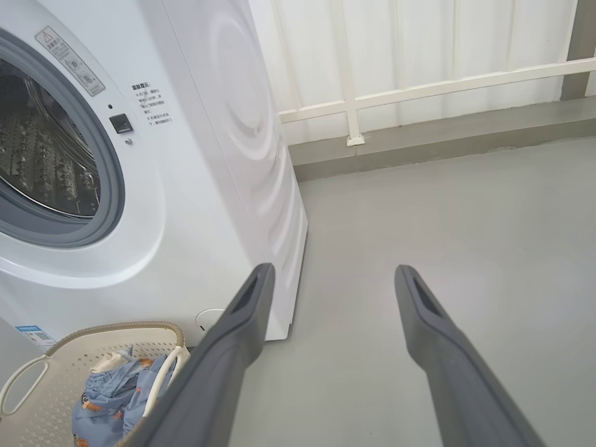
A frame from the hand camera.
**Depth estimate for the surface at (502, 21), please. Reply in plain English.**
It's about 87.6 cm away.

**Distance from camera to the white railing near (457, 81) minus distance to the surface at (21, 132): what is it? Reply in plain English.**
About 38.7 cm further away.

**What's the straight distance from the surface at (475, 289) over to the white railing near (457, 81)? Reply in plain English.**
That's roughly 75.7 cm.

**between the surface at (410, 405) and the surface at (428, 148) which is further from camera
Reply in plain English.**
The surface at (428, 148), I'd say.

**Tell me the distance from the viewpoint to the surface at (475, 289). Reply in plain English.**
It's 57.2 cm away.

